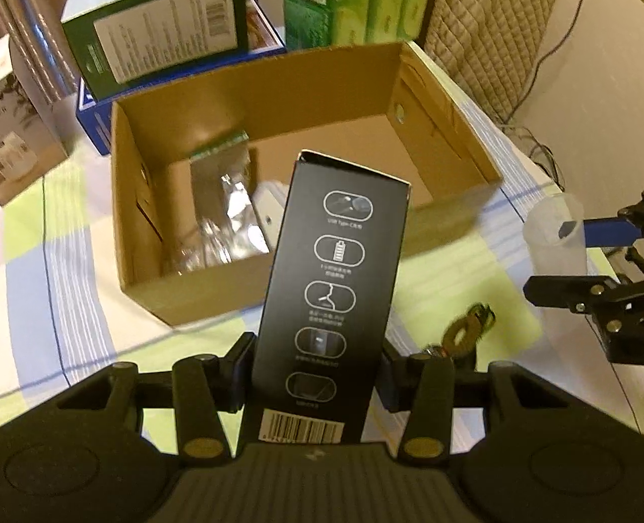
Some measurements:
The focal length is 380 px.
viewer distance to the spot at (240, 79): 14.1 inches
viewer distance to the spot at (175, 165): 17.2 inches
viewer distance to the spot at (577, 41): 24.9 inches
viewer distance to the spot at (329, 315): 4.8 inches
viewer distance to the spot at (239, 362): 4.5 inches
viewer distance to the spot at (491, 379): 3.4 inches
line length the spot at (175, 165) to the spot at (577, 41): 36.4 inches
